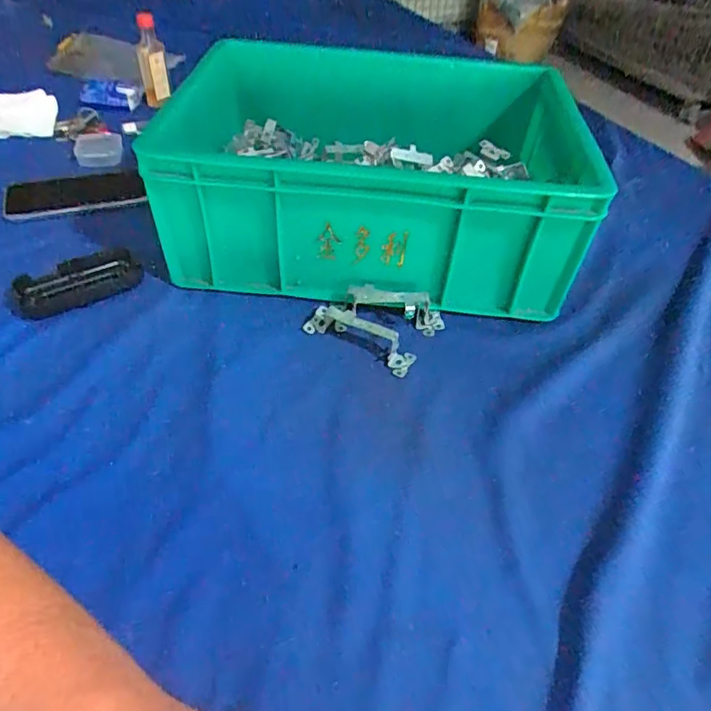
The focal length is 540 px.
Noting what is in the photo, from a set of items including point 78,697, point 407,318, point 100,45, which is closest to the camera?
point 78,697

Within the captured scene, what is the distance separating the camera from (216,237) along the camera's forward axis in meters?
0.496

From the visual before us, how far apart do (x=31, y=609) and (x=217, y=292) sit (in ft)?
1.055

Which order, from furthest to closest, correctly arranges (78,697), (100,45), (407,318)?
1. (100,45)
2. (407,318)
3. (78,697)

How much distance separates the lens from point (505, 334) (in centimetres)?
51.9

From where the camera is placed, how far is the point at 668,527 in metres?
0.379

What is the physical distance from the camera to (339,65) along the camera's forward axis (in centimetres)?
62.9

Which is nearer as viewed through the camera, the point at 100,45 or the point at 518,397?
the point at 518,397

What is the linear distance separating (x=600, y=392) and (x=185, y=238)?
39.3cm

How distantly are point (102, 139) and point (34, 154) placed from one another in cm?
8.6

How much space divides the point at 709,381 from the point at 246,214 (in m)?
0.444

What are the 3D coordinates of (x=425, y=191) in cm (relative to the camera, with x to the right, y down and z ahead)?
(5.8, -13.4, 44.1)

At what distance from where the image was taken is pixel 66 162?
2.221 feet

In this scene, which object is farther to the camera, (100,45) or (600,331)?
(100,45)

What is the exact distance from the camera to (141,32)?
0.757 m

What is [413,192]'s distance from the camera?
44.2 cm

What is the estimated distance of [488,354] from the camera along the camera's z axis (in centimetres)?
49.8

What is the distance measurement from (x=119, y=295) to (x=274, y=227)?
16.6 centimetres

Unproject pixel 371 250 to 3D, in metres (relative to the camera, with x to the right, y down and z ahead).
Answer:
(0.014, -0.098, 0.498)

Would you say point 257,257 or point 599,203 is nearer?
point 599,203

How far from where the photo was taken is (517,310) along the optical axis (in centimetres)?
52.7

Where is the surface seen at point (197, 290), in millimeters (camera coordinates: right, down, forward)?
(-157, -65, 533)

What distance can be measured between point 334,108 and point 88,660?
2.150 feet
